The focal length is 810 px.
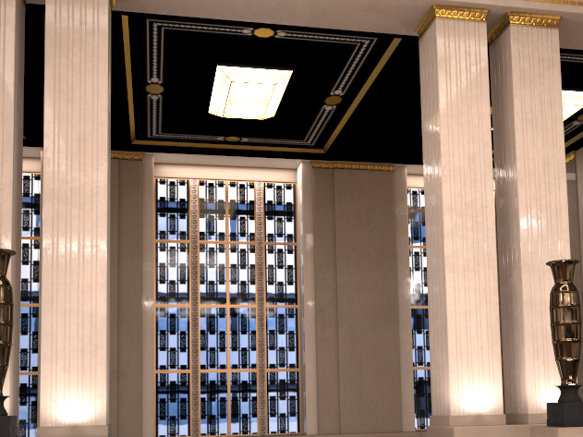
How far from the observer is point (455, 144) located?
1047 centimetres

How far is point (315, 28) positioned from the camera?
37.6 ft

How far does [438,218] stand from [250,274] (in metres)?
7.35

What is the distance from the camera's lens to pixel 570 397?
8.54m

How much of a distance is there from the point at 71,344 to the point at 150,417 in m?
6.90

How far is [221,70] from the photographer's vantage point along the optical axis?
512 inches

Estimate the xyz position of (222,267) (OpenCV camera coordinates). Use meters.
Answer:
(-1.44, 1.03, 17.06)

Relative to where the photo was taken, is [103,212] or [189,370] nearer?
[103,212]

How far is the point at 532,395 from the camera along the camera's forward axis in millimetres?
9883

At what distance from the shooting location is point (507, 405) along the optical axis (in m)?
10.4

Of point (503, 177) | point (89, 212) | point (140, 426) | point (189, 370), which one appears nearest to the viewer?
point (89, 212)

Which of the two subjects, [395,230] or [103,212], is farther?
[395,230]

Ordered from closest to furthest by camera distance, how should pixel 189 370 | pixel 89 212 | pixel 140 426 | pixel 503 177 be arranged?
pixel 89 212 < pixel 503 177 < pixel 140 426 < pixel 189 370

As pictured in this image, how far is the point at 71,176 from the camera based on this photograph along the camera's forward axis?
9569 millimetres

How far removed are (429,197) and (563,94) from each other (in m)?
4.59

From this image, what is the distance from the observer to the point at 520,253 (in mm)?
10301

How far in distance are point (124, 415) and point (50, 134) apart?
7.48 metres

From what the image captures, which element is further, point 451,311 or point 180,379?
point 180,379

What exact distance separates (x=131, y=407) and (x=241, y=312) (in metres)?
2.98

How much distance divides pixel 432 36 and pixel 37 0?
5.00 metres

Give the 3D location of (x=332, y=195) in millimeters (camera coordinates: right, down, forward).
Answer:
(855, -466, 17175)

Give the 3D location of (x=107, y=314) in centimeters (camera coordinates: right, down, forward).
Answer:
(-211, 111, 944)

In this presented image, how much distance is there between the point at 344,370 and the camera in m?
16.3
